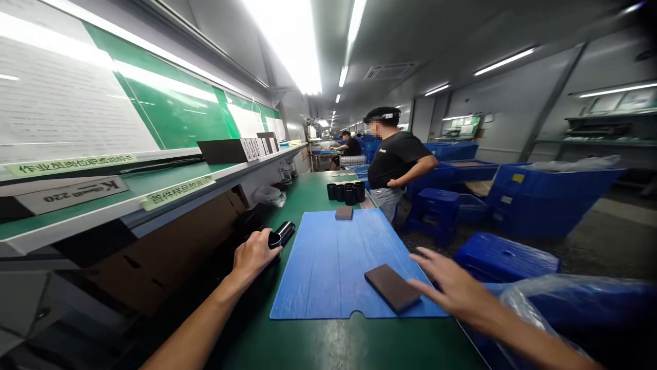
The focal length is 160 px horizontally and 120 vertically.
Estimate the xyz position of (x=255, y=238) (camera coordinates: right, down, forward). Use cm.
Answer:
(-17.0, 17.1, 38.2)

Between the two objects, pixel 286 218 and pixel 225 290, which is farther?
pixel 286 218

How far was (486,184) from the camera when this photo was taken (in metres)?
2.833

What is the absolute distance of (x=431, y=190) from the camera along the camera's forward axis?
1.642 m

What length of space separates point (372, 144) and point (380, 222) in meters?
4.981

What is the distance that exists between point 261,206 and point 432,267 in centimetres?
78.8

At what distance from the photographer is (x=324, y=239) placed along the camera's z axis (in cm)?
57.3

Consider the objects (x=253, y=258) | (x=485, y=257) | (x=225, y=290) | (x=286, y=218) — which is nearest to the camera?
(x=225, y=290)

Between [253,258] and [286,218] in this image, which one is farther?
[286,218]

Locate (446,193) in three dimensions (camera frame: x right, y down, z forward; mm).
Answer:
(1198, 115, 1572)

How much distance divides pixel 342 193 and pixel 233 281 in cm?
63.6

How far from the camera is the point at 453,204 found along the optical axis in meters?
1.555

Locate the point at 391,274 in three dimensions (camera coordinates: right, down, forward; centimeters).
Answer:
(15.9, 28.9, 38.7)

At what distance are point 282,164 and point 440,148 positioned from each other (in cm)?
269.4

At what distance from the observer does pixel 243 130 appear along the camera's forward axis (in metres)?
0.852

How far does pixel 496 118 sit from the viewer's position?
4.539m

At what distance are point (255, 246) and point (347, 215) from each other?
1.353 feet

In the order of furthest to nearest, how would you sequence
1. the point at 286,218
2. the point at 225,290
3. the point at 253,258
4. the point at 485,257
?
the point at 485,257 → the point at 286,218 → the point at 253,258 → the point at 225,290

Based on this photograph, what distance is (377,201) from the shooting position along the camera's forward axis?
128.3cm

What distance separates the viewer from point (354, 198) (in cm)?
80.3

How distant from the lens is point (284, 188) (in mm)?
1139

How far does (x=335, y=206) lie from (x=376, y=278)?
0.497 m
